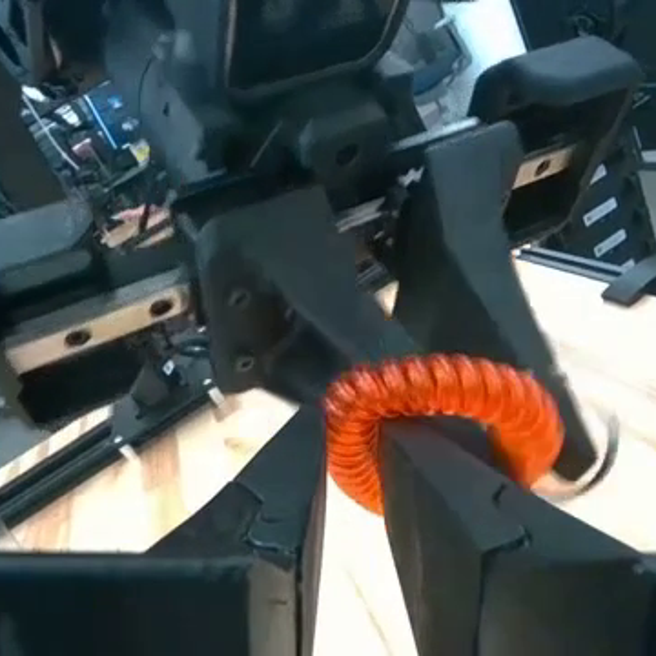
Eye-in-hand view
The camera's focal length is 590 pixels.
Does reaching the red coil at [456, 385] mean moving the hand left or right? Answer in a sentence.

The side of the gripper that the red coil at [456, 385] is on is the right.

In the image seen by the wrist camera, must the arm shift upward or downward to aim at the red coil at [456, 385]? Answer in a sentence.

To point right at the red coil at [456, 385], the image-frame shift for the gripper is up.

